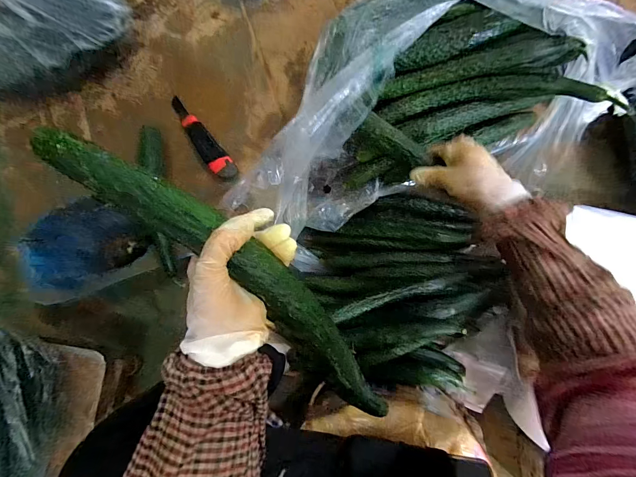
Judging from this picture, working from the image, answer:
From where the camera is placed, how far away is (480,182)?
36.2 centimetres

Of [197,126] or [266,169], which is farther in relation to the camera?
[197,126]

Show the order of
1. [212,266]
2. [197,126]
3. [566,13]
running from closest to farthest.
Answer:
[212,266] < [566,13] < [197,126]

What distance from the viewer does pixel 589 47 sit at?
0.426 meters

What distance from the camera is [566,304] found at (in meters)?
0.292

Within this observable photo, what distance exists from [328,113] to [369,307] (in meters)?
0.325

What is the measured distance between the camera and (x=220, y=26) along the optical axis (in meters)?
0.609

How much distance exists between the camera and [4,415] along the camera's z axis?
0.500 meters

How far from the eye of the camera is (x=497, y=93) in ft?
1.545

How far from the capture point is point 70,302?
65.2cm

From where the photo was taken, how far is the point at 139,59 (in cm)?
60.8

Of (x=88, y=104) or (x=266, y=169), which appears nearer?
(x=266, y=169)

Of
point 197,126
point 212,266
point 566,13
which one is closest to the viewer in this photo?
point 212,266

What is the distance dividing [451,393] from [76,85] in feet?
3.063

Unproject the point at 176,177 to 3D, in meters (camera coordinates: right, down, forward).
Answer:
(-0.251, -0.108, 0.554)

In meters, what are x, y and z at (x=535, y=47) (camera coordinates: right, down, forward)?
(0.300, -0.264, 0.432)

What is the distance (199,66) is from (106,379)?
2.082 feet

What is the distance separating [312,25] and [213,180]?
1.133 feet

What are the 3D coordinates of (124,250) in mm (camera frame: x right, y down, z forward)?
(-440, 26, 711)

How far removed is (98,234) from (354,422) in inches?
24.74

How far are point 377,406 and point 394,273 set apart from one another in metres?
0.303

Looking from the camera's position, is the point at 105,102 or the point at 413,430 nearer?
the point at 413,430

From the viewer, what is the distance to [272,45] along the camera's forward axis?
23.35 inches
